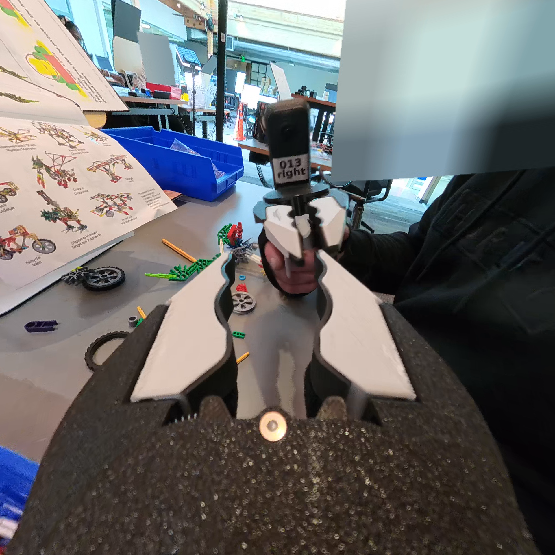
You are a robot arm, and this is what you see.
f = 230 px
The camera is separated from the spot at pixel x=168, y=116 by 285.5 cm.
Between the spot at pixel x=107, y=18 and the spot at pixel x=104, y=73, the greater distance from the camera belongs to the spot at pixel x=107, y=18.
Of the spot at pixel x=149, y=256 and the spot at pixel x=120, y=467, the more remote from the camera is the spot at pixel x=149, y=256.
